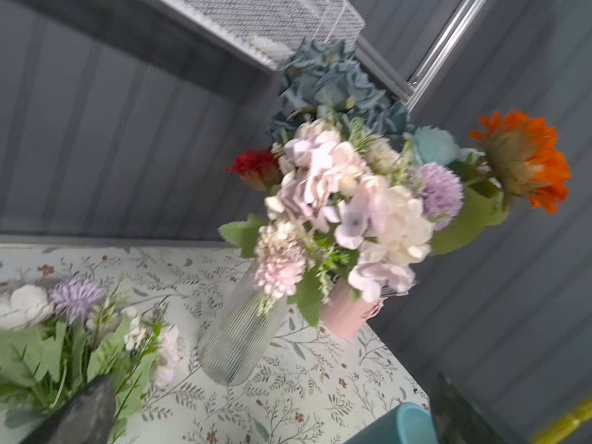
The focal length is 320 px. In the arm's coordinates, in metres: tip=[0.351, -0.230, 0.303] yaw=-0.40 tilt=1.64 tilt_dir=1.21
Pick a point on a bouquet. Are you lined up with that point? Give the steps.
Bouquet: at (347, 210)
Spot straight below the gripper: below the image
Error right in the image ≈ 0.058 m
Error up in the image ≈ 0.155 m
Image right, in the arm's axes = (cos(yaw), sin(yaw)) = (cos(-0.40), sin(-0.40)) = (0.921, -0.389)
Image up, in the arm's axes = (-sin(yaw), cos(yaw)) = (0.389, 0.921)
Move = error right × image right + error up × image up = 0.058 × (0.921, -0.389) + 0.155 × (0.389, 0.921) = (0.114, 0.120) m
Target = tip + move = (0.351, -0.230) + (0.114, 0.120) = (0.465, -0.110) m
Length of the move = √(0.114² + 0.120²) = 0.166 m
Lined up (within 0.02 m)? 0.166 ≥ 0.02, so no
